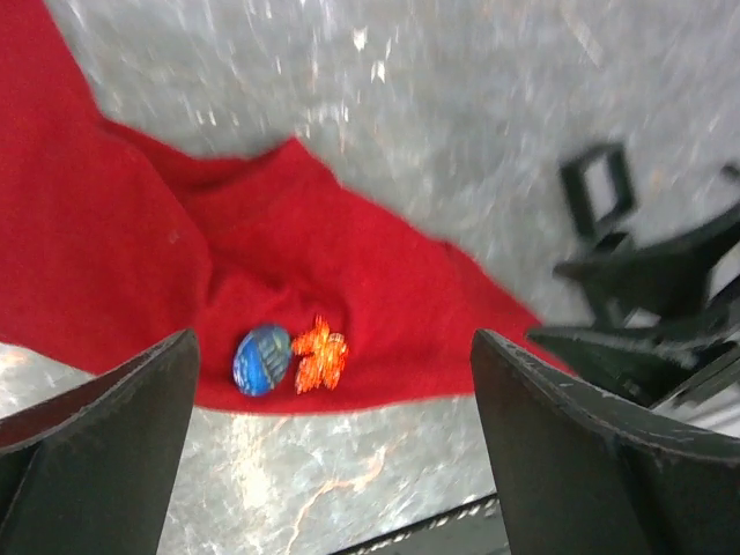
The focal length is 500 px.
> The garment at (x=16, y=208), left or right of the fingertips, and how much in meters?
0.153 m left
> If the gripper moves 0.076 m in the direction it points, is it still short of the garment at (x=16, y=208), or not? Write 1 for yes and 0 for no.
1
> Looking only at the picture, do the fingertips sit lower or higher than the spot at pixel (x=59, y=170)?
lower
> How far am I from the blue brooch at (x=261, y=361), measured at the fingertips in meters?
0.151 m
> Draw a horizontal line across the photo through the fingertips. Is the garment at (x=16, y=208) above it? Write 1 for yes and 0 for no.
1
